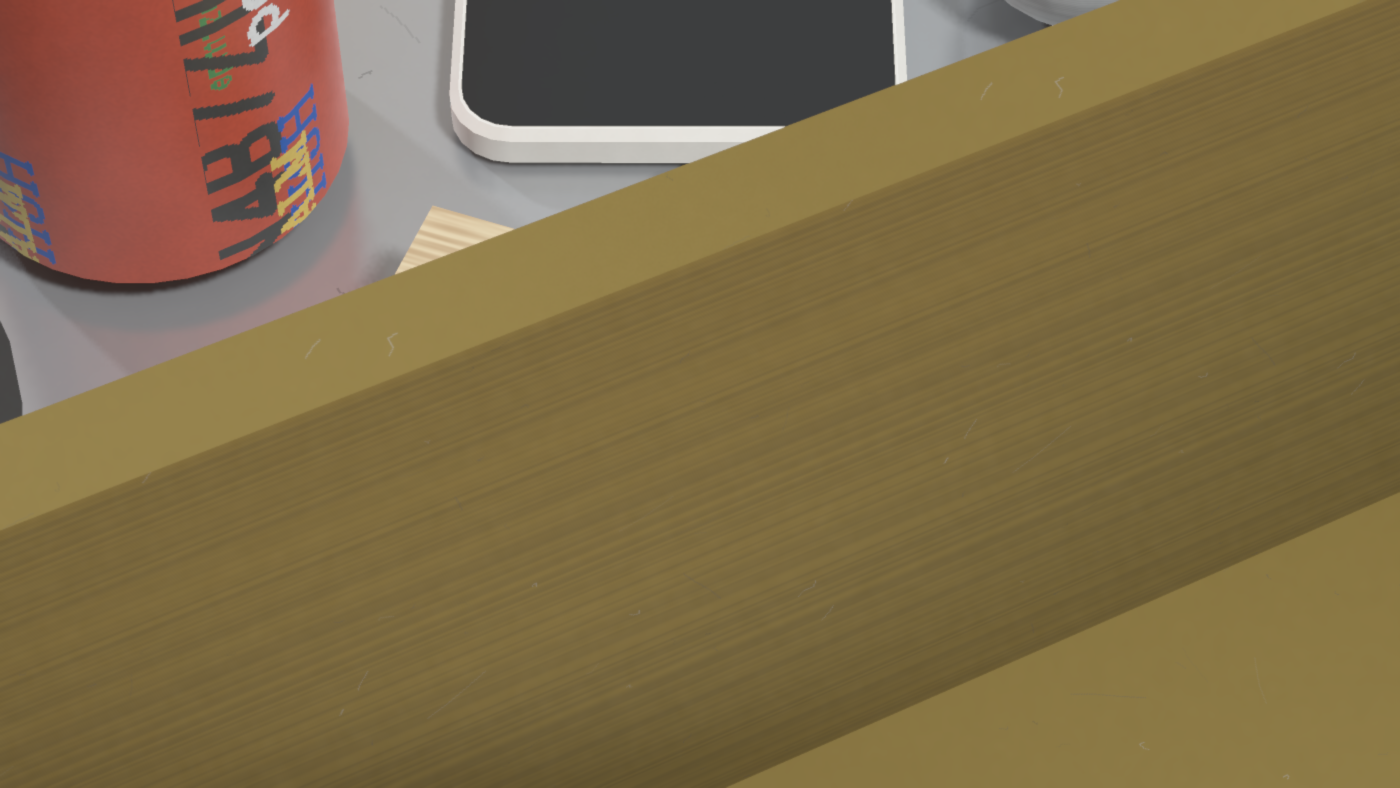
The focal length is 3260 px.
The camera sees the spot at (527, 213) at a depth of 51.8 cm.
Measured from the camera, the spot at (623, 75) is 52.5 cm away.
The estimated distance from the spot at (782, 415) to the spot at (119, 210) is 14.2 cm.
Of the spot at (777, 185) and the spot at (979, 513), the camera is closer to the spot at (777, 185).
